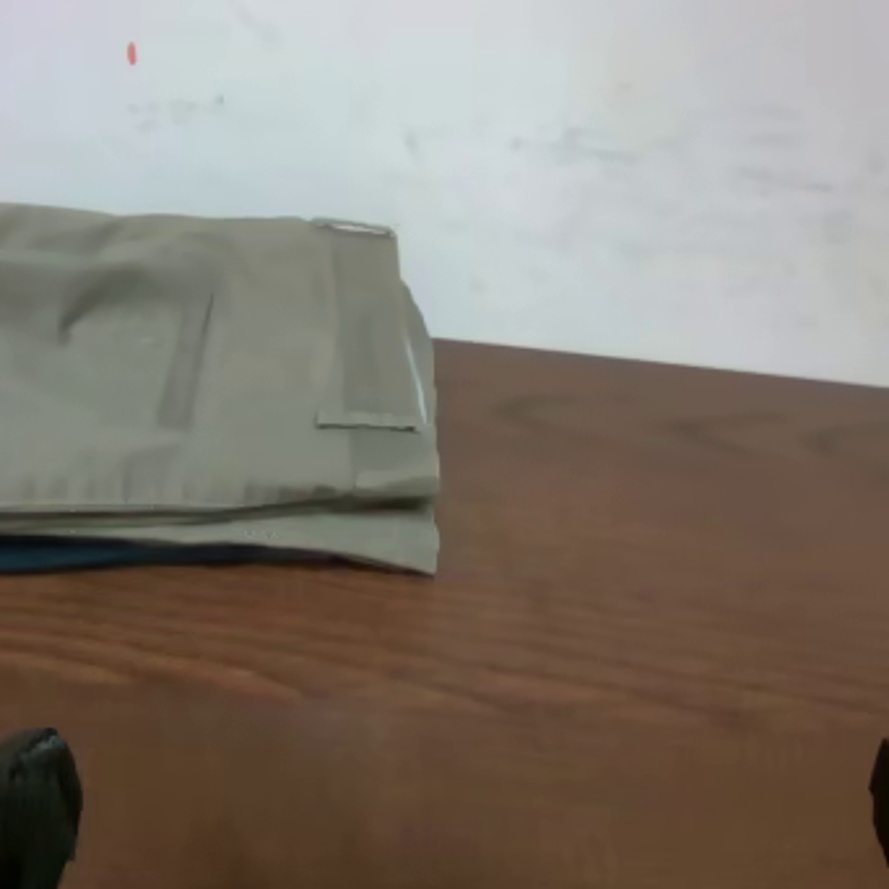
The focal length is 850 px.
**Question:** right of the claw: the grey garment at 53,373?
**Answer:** no

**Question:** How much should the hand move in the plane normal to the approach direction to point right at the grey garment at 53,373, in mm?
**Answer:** 184 millimeters left; 50 millimeters down

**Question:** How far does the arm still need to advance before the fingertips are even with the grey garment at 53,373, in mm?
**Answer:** 274 millimeters

